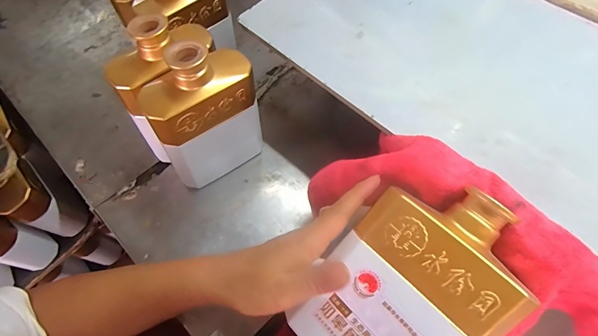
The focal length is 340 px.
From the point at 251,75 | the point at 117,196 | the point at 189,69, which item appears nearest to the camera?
the point at 189,69

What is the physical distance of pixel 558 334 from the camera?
13.10 inches

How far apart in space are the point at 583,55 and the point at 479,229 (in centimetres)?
34.4

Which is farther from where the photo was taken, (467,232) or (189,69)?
(189,69)

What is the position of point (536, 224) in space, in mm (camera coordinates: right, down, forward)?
(158, 38, 240)

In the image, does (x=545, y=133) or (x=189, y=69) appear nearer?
(x=189, y=69)

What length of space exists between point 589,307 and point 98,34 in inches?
26.69

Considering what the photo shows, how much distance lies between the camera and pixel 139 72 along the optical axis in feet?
1.040

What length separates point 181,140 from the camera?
1.062 feet

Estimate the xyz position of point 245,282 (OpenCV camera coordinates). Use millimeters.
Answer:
(-40, 83, 240)

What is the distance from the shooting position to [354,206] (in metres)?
0.263

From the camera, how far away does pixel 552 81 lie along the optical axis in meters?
0.457

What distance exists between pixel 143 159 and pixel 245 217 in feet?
0.517

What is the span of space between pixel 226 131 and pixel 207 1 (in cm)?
15.2

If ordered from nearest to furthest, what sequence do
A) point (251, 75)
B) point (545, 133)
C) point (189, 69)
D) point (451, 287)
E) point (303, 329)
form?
point (451, 287) < point (303, 329) < point (189, 69) < point (251, 75) < point (545, 133)

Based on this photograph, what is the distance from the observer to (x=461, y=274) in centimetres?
22.1

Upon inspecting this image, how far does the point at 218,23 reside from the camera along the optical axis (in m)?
0.417

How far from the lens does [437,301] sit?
0.224 meters

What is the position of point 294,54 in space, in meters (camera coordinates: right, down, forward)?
(-0.006, -0.119, 0.355)

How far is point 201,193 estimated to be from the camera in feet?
1.314

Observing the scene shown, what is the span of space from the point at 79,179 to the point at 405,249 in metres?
0.390

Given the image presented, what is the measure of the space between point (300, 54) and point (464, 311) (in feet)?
0.885
